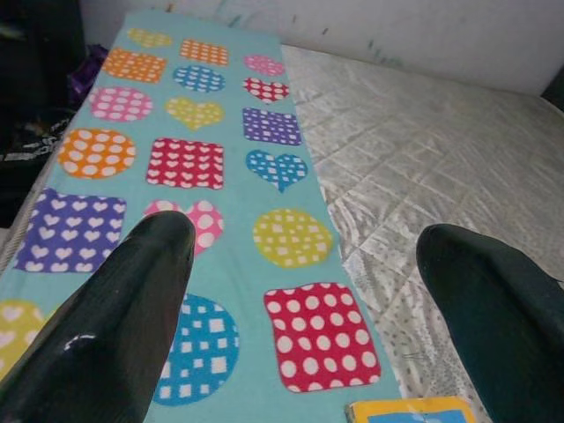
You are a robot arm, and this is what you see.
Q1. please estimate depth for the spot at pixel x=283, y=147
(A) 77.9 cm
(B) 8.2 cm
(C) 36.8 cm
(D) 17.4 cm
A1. (A)

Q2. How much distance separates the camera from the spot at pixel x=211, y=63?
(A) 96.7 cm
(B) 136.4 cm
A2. (A)

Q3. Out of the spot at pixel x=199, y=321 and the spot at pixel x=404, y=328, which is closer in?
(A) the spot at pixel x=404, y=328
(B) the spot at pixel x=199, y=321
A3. (B)

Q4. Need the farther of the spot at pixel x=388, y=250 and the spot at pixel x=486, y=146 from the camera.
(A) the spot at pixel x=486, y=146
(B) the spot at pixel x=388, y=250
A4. (A)

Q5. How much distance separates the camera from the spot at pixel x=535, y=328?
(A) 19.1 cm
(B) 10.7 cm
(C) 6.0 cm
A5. (C)

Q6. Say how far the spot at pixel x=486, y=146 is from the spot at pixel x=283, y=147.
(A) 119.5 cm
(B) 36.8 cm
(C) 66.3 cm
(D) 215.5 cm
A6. (C)

